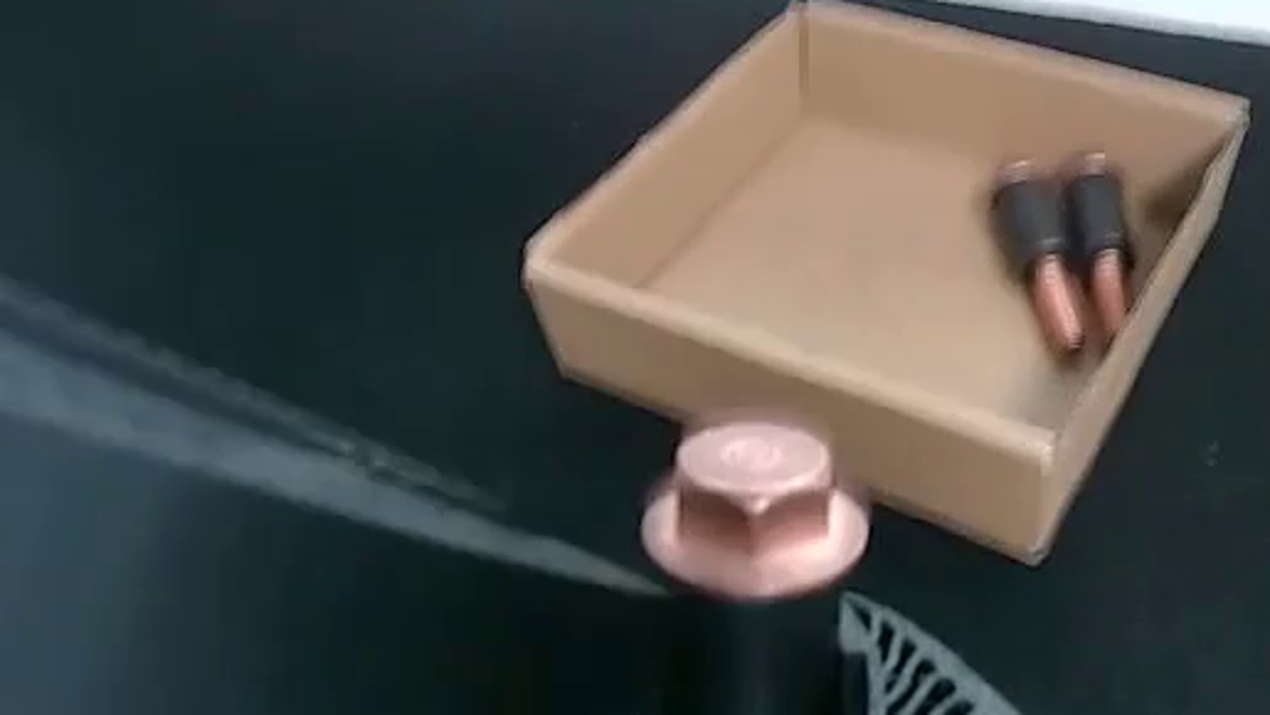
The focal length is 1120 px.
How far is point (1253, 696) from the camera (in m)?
0.26
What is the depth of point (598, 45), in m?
0.48
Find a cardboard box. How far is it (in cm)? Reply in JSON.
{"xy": [785, 250], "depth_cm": 37.8}
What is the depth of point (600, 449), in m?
0.33
